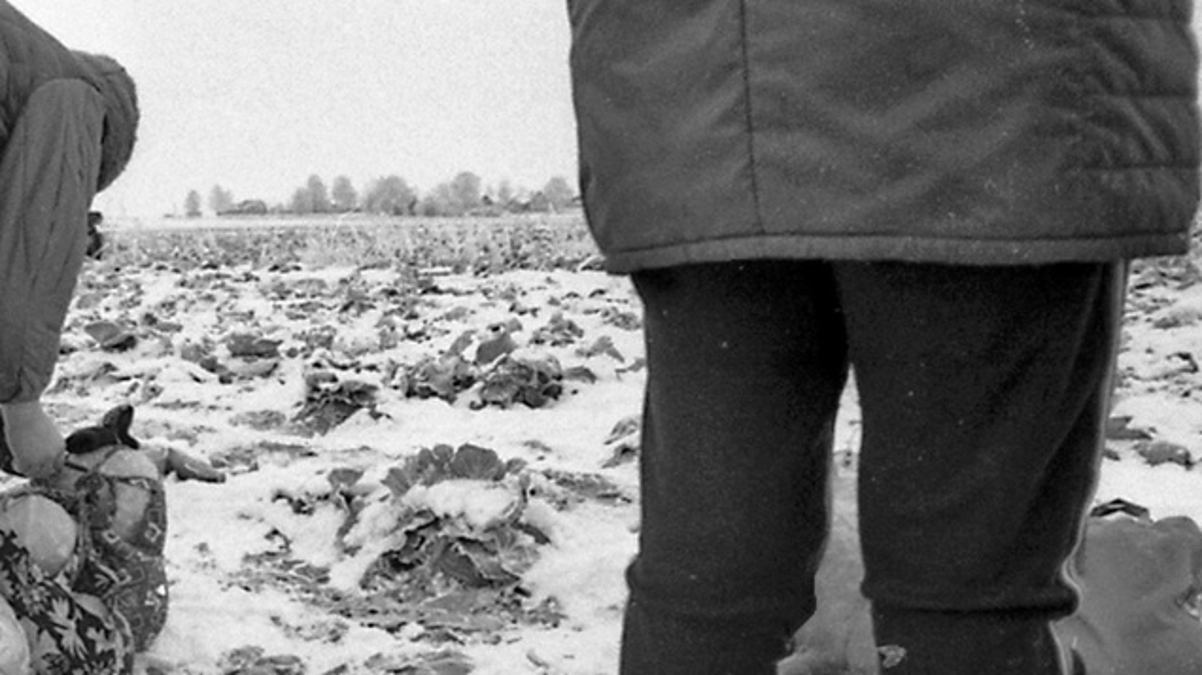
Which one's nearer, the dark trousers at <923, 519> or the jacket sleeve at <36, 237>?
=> The dark trousers, I think.
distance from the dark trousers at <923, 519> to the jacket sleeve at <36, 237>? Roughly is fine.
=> 1.4 m or so.
